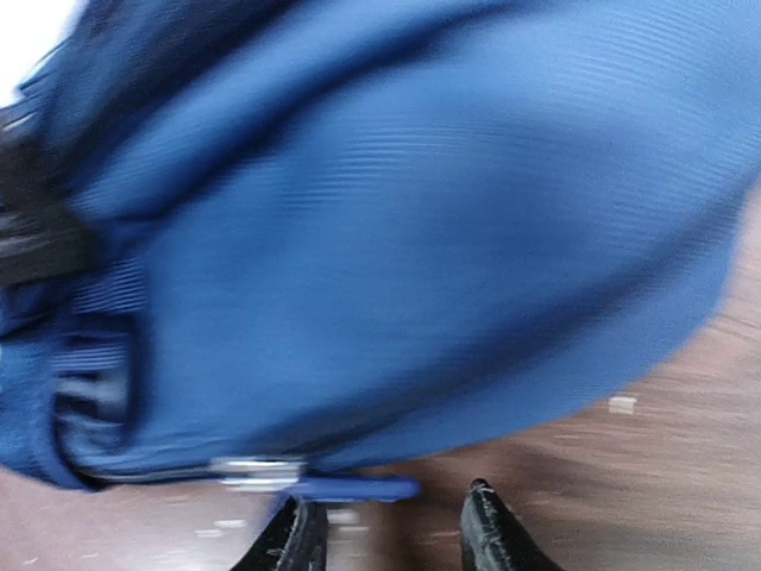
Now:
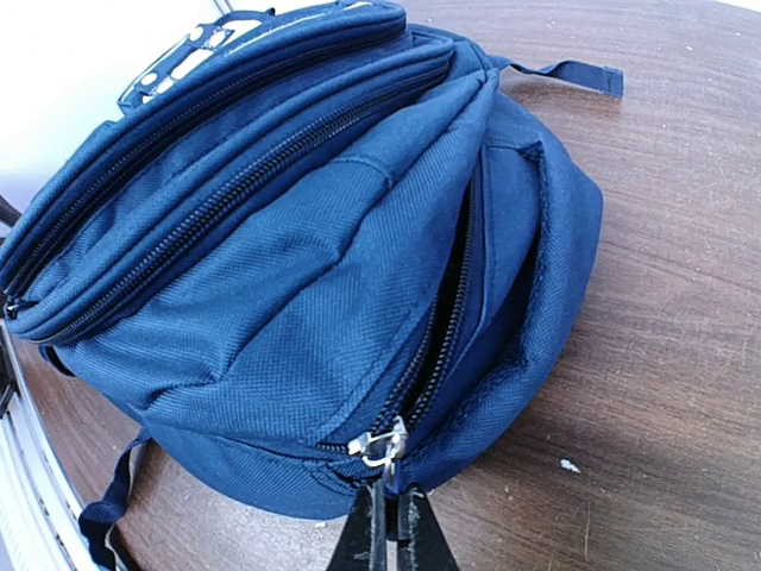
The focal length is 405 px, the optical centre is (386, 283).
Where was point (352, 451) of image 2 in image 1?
moved
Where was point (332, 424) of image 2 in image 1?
moved
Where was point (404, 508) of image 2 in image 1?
on the gripper
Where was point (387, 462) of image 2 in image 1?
moved
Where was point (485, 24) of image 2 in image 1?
hidden
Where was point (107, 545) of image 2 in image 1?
out of view
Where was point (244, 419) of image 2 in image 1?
moved
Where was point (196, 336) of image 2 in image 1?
moved
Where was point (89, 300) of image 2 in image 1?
moved
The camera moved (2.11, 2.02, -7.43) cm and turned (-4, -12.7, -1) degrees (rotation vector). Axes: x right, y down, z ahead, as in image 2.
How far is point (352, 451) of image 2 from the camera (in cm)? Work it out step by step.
In image 1: it moved, so can't triangulate
Depth by eye ≈ 8.8 cm
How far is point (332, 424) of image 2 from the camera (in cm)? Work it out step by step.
In image 1: it moved, so can't triangulate
Depth by eye ≈ 8.5 cm
